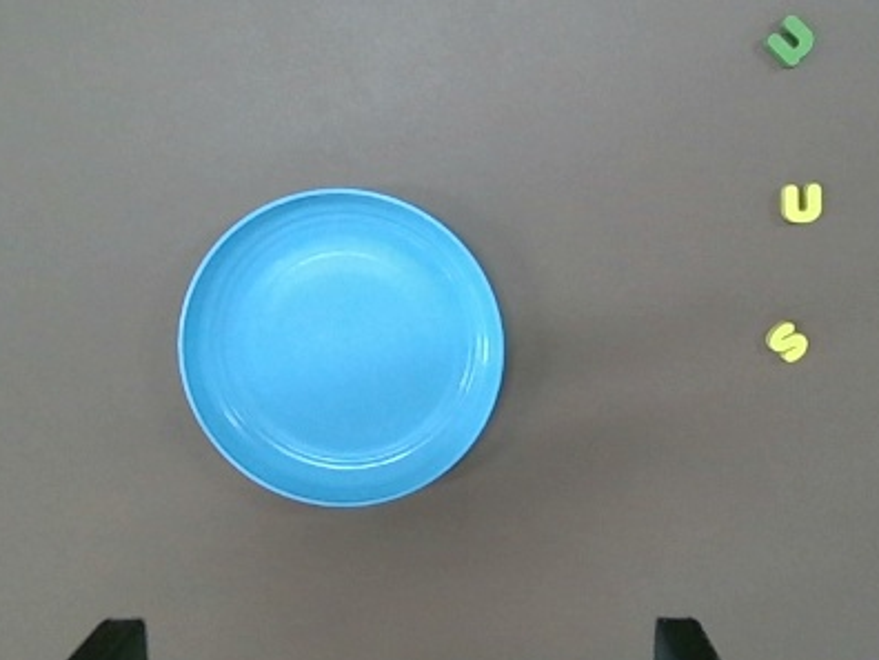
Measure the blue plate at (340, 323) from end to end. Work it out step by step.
True span ≈ 19.7 cm
Edges: (226, 232), (456, 462)
Apparent span = √((456 − 226)² + (462 − 232)²) = 325 px
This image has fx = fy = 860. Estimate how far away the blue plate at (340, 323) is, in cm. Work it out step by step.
Distance = focal length × true span / apparent span = 860 × 19.7 / 325 = 52.1 cm
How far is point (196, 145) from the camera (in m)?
0.526
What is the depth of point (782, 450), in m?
0.565
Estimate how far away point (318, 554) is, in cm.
57.0
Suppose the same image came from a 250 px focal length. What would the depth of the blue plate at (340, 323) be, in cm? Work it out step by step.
Distance = focal length × true span / apparent span = 250 × 19.7 / 325 = 15.2 cm
